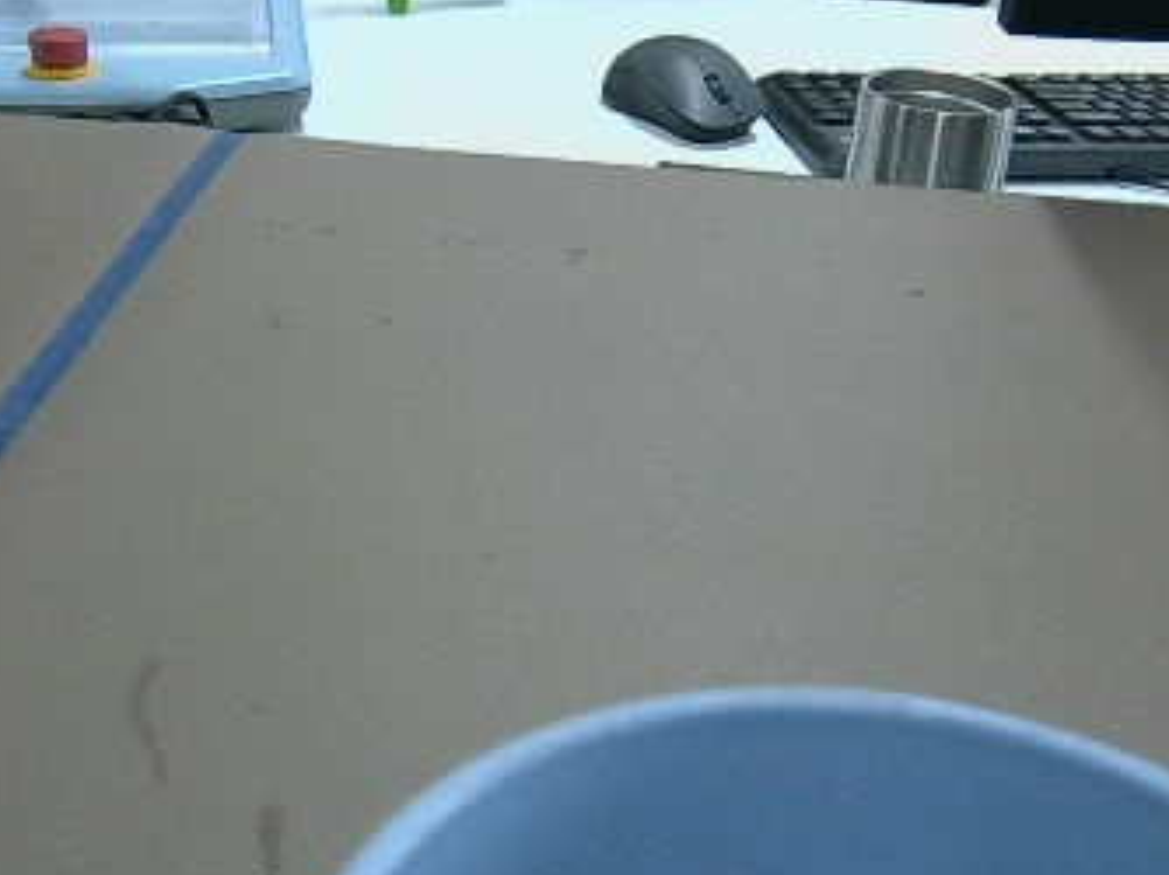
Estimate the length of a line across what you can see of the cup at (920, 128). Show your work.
Real span ≈ 5.4 cm
Edges: (857, 122), (1010, 137)
Span in the image = √((1010 − 857)² + (137 − 122)²) = 154 px
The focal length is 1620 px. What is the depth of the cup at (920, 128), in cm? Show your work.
Depth = focal length × real span / span in the image = 1620 × 5.4 / 154 = 56.8 cm
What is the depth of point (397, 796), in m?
0.277
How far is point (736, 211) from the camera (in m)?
0.523
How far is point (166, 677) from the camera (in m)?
0.299
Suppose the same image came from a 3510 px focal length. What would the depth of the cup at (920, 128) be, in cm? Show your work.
Depth = focal length × real span / span in the image = 3510 × 5.4 / 154 = 123.1 cm
